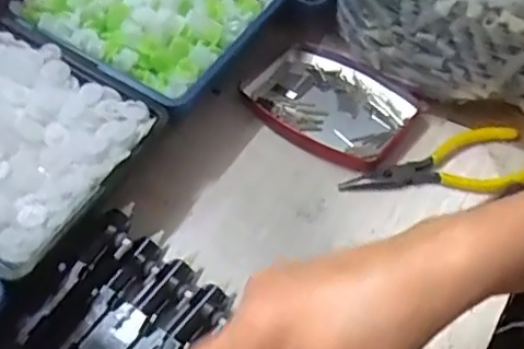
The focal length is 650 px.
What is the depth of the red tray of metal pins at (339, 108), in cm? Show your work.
Endpoints: (260, 72), (392, 148)
True size ≈ 11.2 cm
Size in pixels = √((392 − 260)² + (148 − 72)²) = 152 px
Depth = focal length × true size ÷ size in pixels = 650 × 11.2 ÷ 152 = 47.9 cm
